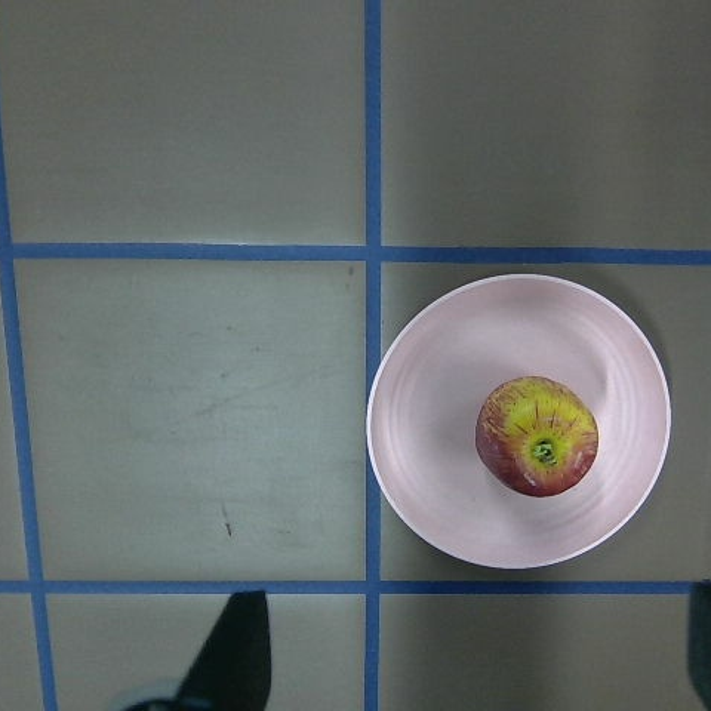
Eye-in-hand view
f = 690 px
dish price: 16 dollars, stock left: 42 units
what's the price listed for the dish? the dish is listed at 16 dollars.
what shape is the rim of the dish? round, like a circle
How much does the wrist need to advance for the fingertips to be even with the apple at pixel (535, 436)? Around 23.7 cm.
Tell me which way, left or right, the TCP should go for the apple at pixel (535, 436). Right.
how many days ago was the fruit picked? i can't tell from a photo when it was picked.
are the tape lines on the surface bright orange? no, they're blue
